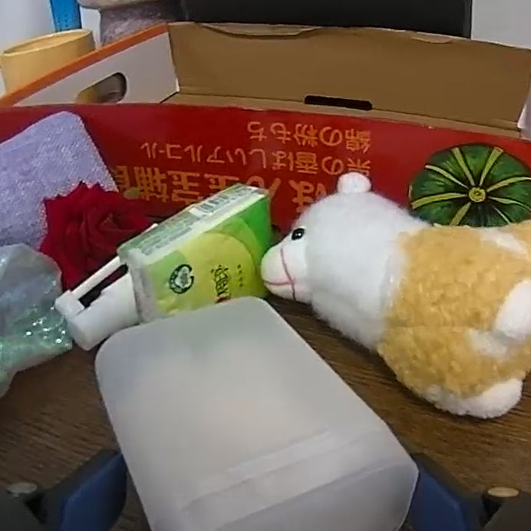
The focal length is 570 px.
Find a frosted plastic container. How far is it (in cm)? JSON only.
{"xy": [265, 477], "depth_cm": 11.3}
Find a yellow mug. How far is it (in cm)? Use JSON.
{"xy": [27, 61], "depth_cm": 44.9}
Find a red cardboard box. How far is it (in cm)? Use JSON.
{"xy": [492, 100], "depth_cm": 40.8}
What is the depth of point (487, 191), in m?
0.236
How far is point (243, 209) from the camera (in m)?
0.221
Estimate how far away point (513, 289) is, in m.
0.161
